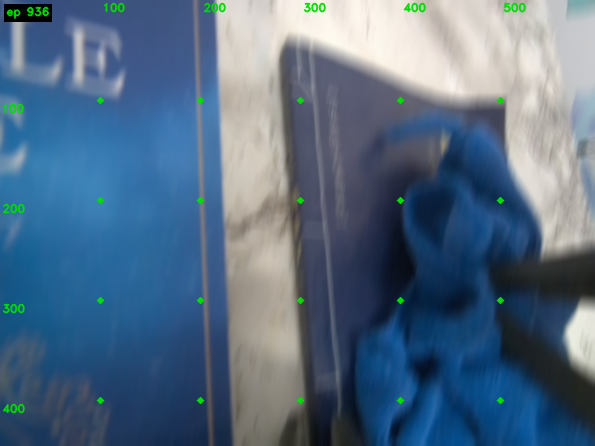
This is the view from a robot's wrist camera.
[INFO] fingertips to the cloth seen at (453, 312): Right: 4.7 cm, up: 3.0 cm and forward: 1.6 cm
